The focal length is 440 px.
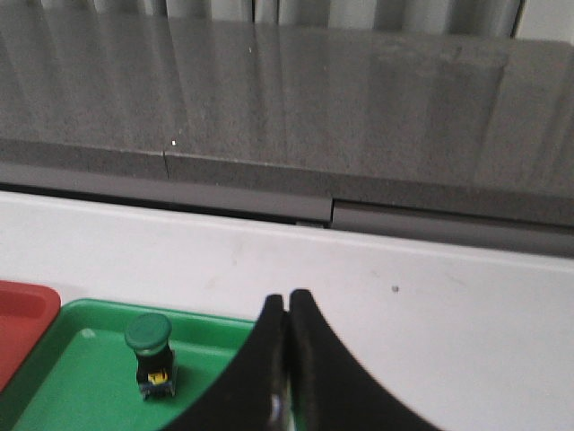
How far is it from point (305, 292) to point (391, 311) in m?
0.412

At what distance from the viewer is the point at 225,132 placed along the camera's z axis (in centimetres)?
62.5

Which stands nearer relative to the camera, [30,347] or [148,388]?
[148,388]

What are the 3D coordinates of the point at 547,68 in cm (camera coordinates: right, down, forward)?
(50.1, -25.9, 84.8)

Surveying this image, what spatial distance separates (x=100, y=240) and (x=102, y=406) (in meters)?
0.241

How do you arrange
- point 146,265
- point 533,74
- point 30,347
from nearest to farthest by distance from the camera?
point 30,347 < point 146,265 < point 533,74

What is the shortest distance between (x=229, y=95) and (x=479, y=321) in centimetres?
49.2

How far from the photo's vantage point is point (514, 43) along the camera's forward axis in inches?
37.99

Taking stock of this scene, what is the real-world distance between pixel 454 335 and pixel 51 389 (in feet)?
1.319

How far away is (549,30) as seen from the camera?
3.190 ft

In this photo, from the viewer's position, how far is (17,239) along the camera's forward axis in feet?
1.928

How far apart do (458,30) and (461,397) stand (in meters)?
0.849

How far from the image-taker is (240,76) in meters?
0.788

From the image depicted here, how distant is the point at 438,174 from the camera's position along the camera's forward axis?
0.544m

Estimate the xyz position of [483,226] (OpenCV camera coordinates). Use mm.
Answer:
(255, 28, 569)

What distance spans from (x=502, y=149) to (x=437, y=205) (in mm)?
136

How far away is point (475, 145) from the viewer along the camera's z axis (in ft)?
1.986

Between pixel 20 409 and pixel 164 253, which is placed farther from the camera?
pixel 164 253

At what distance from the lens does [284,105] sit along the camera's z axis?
2.299ft

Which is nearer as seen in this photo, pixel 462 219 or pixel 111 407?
pixel 111 407

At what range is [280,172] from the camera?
0.561 m

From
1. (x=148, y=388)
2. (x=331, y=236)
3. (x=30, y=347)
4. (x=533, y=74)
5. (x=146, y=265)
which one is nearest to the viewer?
(x=148, y=388)

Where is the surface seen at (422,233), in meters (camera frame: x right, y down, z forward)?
(0.186, 0.039, 0.595)
